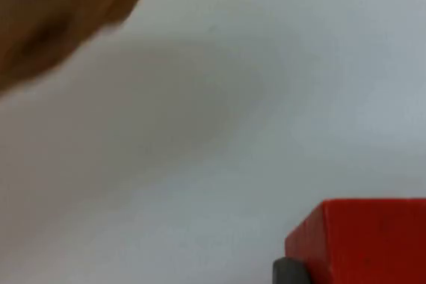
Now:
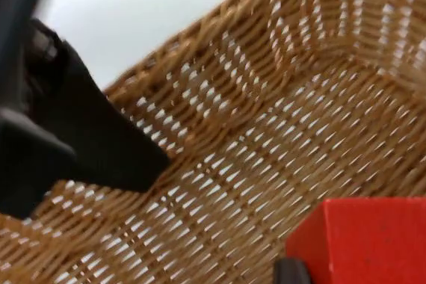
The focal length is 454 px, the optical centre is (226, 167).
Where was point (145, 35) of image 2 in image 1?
out of view
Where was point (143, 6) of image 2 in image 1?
out of view
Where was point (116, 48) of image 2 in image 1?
out of view
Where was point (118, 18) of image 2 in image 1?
out of view
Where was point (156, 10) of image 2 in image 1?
out of view
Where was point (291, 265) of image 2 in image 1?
on the gripper
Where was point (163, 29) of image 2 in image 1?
out of view
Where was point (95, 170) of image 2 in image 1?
moved
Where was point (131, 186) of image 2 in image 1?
moved
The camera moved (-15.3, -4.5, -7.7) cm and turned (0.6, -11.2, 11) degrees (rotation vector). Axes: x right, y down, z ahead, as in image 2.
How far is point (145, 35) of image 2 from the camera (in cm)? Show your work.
Match in image 1: out of view, so can't triangulate
Estimated depth ≈ 39.2 cm
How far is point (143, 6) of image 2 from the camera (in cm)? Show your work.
Match in image 1: out of view, so can't triangulate
Estimated depth ≈ 40.2 cm
